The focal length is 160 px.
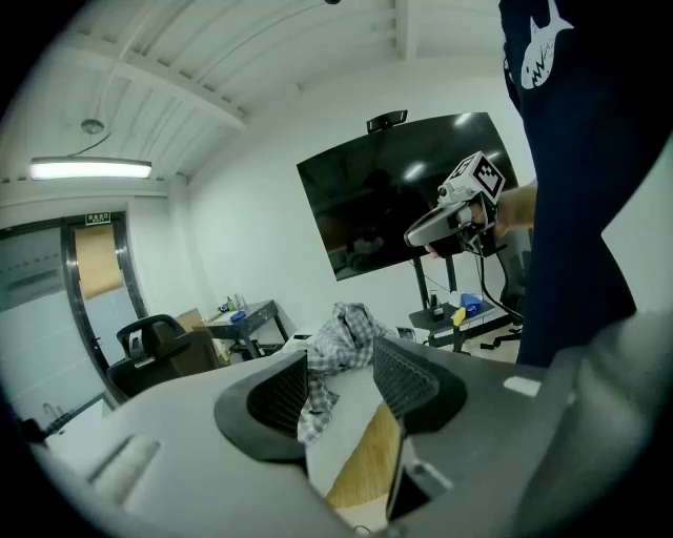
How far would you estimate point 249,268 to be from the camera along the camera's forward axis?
1.579 meters

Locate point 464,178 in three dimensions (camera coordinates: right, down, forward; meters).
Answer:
(0.189, -0.131, 0.185)

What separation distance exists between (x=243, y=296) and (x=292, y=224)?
3.509 ft

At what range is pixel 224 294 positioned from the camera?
1.767 metres

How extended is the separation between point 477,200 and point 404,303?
121.7cm

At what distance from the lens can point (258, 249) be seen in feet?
4.950

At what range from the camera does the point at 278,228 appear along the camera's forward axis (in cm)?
141.4

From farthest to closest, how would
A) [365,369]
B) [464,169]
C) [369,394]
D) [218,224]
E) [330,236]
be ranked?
[218,224], [330,236], [365,369], [369,394], [464,169]

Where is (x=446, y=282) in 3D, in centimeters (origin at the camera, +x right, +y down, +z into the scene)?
(87.3, 14.2, 114.5)

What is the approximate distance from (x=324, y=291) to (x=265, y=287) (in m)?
0.656

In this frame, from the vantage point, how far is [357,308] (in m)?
0.395

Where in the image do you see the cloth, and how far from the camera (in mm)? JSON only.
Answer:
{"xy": [343, 347], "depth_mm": 328}

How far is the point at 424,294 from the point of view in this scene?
0.944 meters

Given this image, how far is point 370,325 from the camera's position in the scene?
382 mm

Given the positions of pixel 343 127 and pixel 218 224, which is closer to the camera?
pixel 343 127

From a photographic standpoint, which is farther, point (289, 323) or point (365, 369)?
point (289, 323)

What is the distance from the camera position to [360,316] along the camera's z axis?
37.8 centimetres

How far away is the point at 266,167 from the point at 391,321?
187.2 cm
